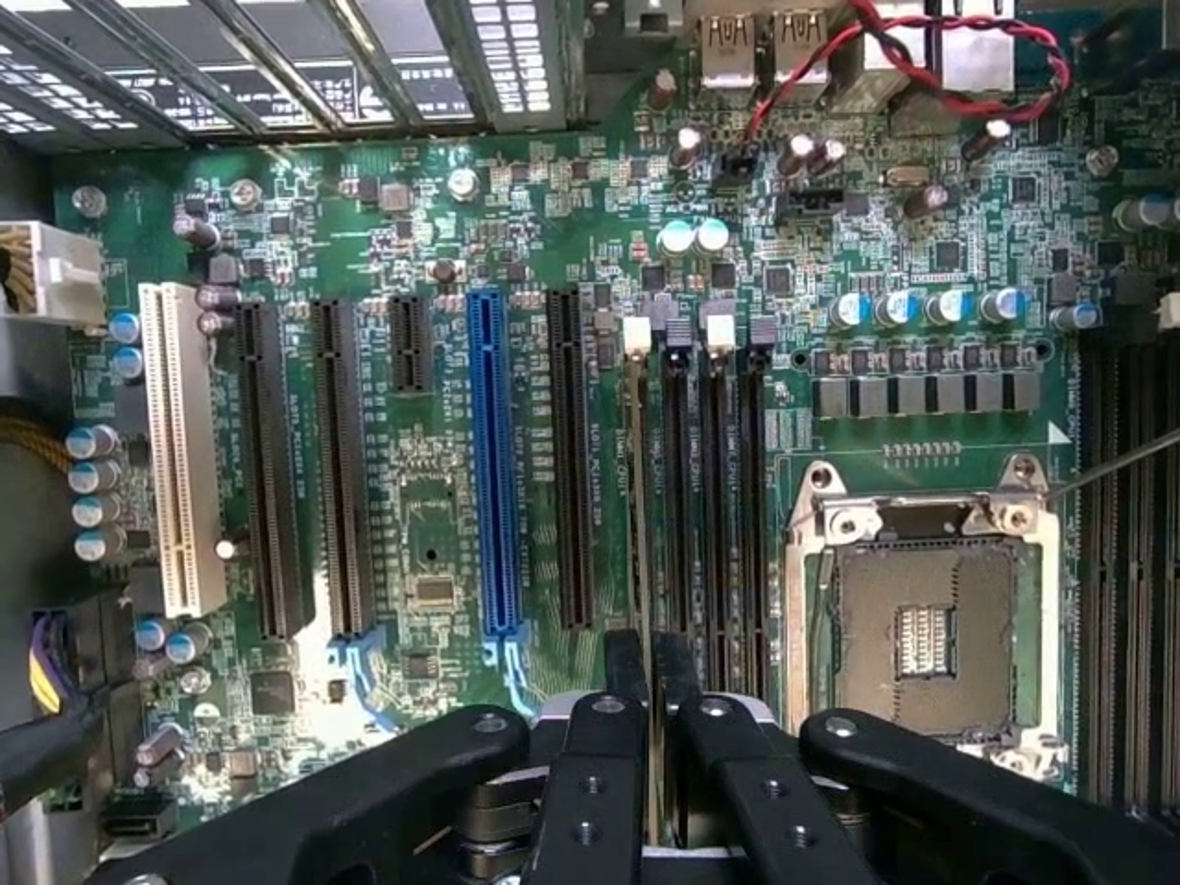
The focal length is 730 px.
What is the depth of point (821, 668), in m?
0.202
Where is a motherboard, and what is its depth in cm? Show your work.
Location: (461, 406)
Edges: (99, 454), (1077, 413)
Span in the image = √((1077 − 99)² + (454 − 413)²) = 979 px
Actual span ≈ 26.9 cm
Depth = focal length × actual span / span in the image = 730 × 26.9 / 979 = 20.1 cm
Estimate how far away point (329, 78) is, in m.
0.194
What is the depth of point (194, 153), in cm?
19.4
